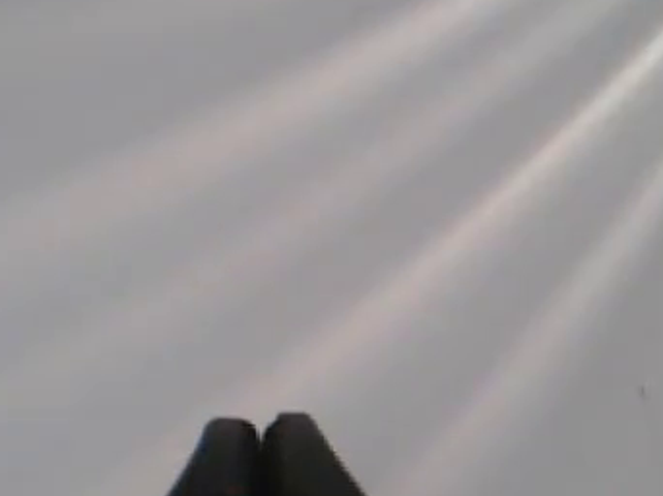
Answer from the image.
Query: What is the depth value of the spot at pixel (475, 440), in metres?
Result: 0.705 metres
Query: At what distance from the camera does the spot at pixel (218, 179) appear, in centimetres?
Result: 67.0 centimetres
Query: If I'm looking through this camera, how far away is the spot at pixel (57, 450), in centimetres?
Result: 64.4 centimetres
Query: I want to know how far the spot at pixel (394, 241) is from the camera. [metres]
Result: 0.694 metres
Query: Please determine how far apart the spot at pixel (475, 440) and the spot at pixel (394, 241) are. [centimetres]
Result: 15.8 centimetres
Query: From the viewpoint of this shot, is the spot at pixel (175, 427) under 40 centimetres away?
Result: no
